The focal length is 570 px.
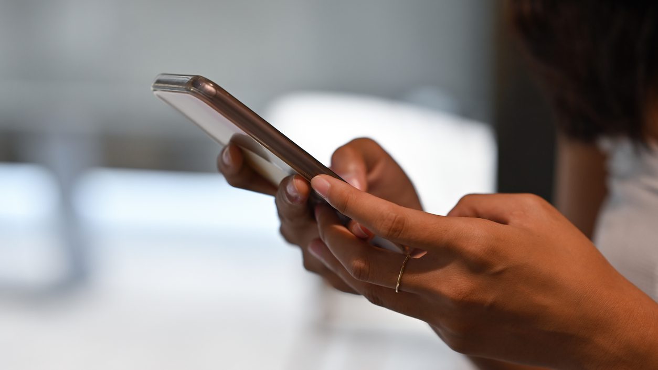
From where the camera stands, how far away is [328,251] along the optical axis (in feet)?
1.60

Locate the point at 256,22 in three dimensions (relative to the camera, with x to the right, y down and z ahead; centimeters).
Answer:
(-25, -55, 194)

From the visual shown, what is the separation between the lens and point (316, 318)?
1.80m

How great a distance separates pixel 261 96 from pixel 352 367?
0.98 m

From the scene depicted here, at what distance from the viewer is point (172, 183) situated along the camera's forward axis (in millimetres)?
2328

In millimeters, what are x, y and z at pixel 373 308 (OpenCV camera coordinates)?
(133, 370, 1714)

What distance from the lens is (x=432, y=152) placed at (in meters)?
1.67

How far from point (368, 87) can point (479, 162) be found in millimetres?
516

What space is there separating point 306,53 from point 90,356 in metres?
1.18

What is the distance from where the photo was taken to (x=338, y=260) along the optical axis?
444mm

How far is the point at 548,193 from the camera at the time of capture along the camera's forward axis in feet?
4.58

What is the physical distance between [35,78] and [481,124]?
168cm

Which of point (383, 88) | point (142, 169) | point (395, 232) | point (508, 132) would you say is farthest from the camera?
point (142, 169)

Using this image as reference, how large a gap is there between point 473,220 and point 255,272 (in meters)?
1.94

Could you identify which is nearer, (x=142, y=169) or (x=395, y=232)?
(x=395, y=232)

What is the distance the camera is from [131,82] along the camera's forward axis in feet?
7.00

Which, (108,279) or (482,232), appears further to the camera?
(108,279)

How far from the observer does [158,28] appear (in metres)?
2.02

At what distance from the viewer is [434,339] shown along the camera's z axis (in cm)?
176

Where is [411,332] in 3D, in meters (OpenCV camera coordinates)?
(0.26, 0.46, 1.77)

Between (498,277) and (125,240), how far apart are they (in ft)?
7.56

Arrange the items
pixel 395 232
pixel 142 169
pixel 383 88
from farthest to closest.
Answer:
1. pixel 142 169
2. pixel 383 88
3. pixel 395 232
